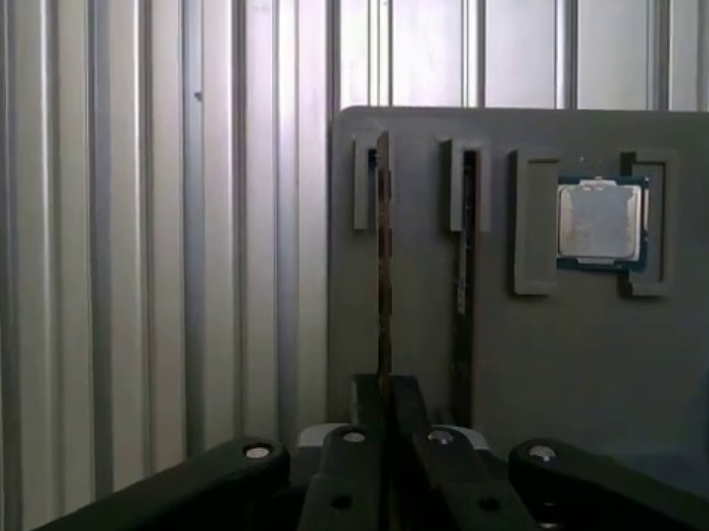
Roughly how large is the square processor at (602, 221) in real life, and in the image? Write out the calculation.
Real size ≈ 3.6 cm
Endpoints: (602, 178), (602, 268)
Apparent size = 268 - 178 = 90 px
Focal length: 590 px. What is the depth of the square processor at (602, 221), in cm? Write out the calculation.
Depth = focal length · real size / apparent size = 590 · 3.6 / 90 = 23.6 cm
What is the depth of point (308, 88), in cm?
24.8
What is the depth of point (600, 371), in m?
0.24
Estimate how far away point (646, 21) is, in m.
0.25
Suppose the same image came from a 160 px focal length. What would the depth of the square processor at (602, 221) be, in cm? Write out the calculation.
Depth = focal length · real size / apparent size = 160 · 3.6 / 90 = 6.4 cm
